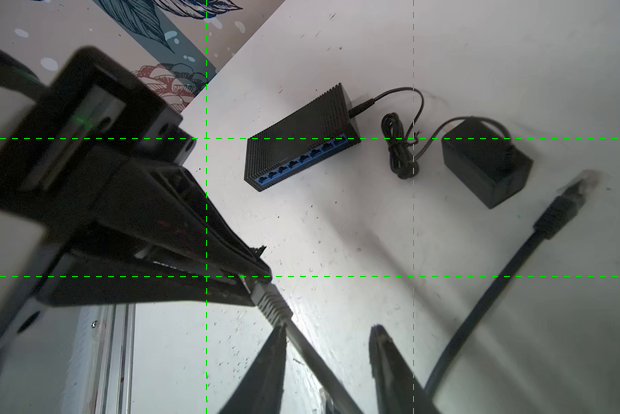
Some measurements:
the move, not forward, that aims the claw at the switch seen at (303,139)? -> Left: 2.4 cm; up: 3.1 cm.
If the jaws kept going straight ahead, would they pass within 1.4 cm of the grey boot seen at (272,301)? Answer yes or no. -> No.
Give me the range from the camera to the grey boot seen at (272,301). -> 11.5 cm.
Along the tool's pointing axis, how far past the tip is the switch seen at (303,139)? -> 19.4 cm.
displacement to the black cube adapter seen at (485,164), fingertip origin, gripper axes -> Right: 9.9 cm; up: 4.3 cm; forward: 7.6 cm.
